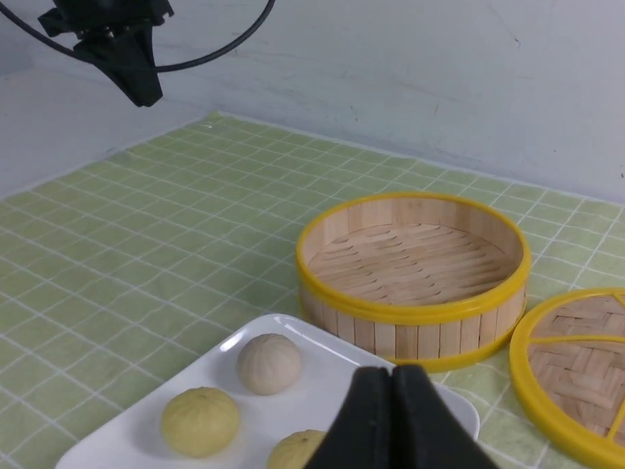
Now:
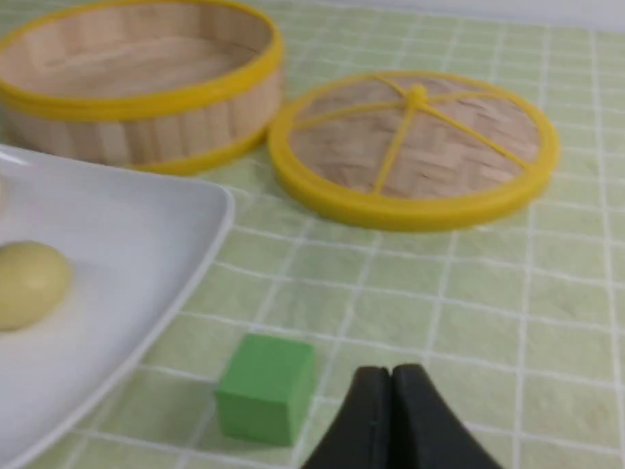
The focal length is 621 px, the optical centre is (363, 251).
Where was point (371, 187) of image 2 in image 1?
[606, 431]
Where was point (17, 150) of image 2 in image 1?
[311, 330]
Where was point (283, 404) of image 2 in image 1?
out of view
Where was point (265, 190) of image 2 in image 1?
[503, 402]
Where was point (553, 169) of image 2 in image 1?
out of view
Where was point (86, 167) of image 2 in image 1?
[360, 355]
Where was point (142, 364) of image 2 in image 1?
out of view
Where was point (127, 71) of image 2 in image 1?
[396, 258]
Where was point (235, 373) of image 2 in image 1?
out of view
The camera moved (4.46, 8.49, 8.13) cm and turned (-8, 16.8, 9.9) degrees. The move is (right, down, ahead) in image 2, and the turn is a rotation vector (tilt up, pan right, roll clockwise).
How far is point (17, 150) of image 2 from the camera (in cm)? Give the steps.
In image 1: (311, 330)
Lens distortion: small
Corrected for the turn = (311, 330) rotated by (8, -16.8, -9.9) degrees = (127, 270)
Shift in y = 270 - 150 = 120 px
Pixels from centre = 270 - 251 = 19 px
Depth = (focal length * move down - pixels from centre * move ahead) / shift = (621 * 8.49 - 19 * 8.13) / 120 = (5272.29 - 154.47) / 120 = 5117.82 / 120 = 42.6 cm
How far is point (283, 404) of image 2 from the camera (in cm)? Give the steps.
In image 1: out of view, so can't triangulate
Depth: about 26.2 cm
